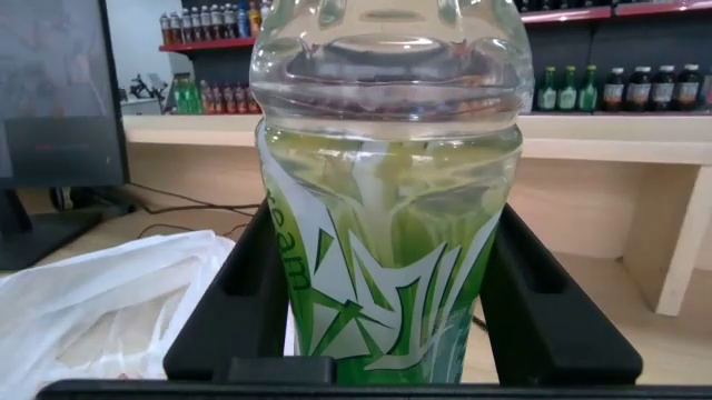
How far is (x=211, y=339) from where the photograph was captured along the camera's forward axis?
7.1 centimetres

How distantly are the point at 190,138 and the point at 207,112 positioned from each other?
177.5 cm

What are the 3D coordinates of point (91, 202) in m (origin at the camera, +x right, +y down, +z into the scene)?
(-0.516, 0.005, 0.711)

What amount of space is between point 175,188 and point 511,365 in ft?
2.32

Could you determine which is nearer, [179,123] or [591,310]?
[591,310]

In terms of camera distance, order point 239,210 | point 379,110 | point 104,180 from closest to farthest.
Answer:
point 379,110, point 104,180, point 239,210

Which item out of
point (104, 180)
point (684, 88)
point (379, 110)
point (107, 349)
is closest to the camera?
point (379, 110)

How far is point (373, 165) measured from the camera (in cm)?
7.1

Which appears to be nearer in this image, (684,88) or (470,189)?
(470,189)

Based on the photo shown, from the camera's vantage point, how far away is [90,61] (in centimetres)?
51.1

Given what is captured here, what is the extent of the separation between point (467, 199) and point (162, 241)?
38.8 centimetres

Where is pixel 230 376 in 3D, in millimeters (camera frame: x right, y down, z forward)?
(-21, 30, 62)

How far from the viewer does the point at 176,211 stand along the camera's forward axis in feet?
2.21

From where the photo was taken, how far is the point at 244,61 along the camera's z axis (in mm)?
2141

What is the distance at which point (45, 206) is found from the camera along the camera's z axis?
0.69m

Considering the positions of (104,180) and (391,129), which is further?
(104,180)

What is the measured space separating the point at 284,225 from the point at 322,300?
2.1cm

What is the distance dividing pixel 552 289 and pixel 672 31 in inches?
80.16

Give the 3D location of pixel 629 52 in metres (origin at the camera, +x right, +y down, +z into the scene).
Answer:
(1.201, -0.646, 1.578)

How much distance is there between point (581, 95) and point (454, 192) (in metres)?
1.88

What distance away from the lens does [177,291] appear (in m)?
0.40

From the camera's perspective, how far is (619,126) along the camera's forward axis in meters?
0.37

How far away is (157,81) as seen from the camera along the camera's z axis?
404.8 cm
